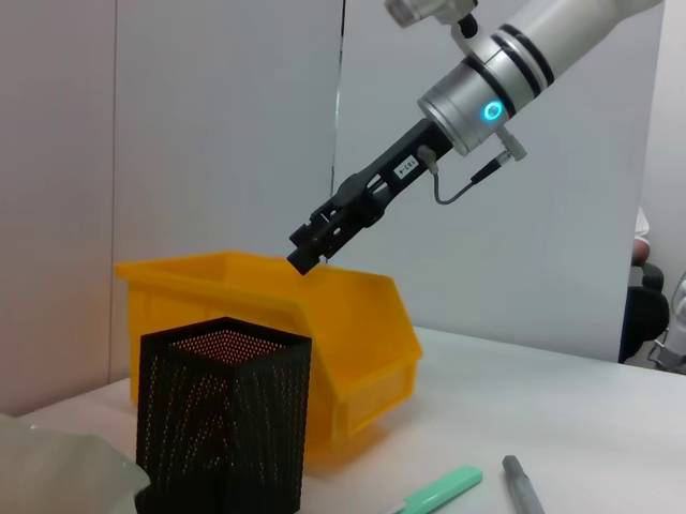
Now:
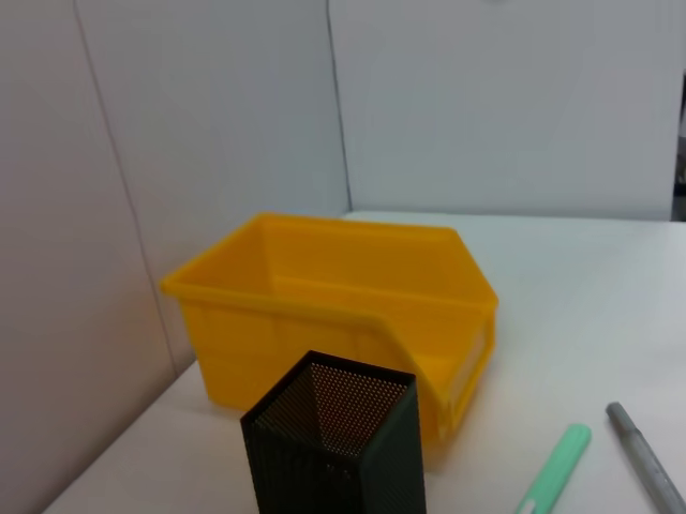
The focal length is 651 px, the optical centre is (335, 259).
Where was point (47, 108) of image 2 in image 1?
[65, 98]
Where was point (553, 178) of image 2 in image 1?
[511, 306]
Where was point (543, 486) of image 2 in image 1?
[420, 497]
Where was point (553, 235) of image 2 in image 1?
[502, 353]
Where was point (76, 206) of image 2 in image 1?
[63, 185]
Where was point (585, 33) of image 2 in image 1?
[549, 179]
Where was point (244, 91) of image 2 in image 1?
[242, 161]
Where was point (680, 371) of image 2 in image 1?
[586, 453]
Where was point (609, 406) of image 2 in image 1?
[505, 458]
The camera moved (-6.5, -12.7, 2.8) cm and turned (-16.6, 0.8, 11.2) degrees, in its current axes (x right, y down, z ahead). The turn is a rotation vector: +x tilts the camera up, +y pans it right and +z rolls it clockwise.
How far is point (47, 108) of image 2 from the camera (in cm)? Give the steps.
In image 1: (65, 98)
Lens distortion: small
With the camera's turn undone = (65, 98) rotated by (16.6, -0.8, -11.2) degrees = (-26, -58)
Shift in y = -58 − 108 = -166 px
Pixels from centre = -58 − 259 = -317 px
Depth = (focal length × move down − pixels from centre × move ahead) / shift = (651 × (-12.7) − (-317) × 2.8) / (-166) = (-8267.7 − (-887.6)) / (-166) = -7380.1 / (-166) = 44.5 cm
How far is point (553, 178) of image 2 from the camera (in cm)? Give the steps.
In image 1: (511, 306)
Lens distortion: small
With the camera's turn undone = (511, 306) rotated by (16.6, -0.8, -11.2) degrees = (493, 81)
Shift in y = 81 − 178 = -97 px
Pixels from centre = 81 − 259 = -178 px
Depth = (focal length × move down − pixels from centre × move ahead) / shift = (651 × (-12.7) − (-178) × 2.8) / (-97) = (-8267.7 − (-498.4)) / (-97) = -7769.3 / (-97) = 80.1 cm
